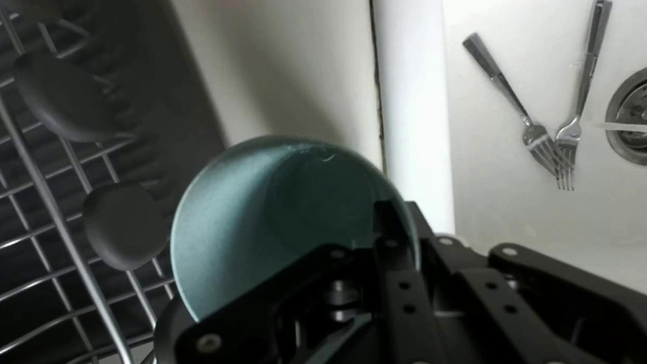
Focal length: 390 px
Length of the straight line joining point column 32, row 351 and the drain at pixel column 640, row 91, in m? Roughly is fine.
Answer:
0.63 m
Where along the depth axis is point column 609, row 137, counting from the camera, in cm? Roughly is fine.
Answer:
44 cm
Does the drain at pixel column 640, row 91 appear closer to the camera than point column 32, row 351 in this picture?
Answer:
No
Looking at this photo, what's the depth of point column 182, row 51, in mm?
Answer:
266 mm
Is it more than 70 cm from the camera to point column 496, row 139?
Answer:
No
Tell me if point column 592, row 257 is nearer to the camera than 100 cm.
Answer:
Yes
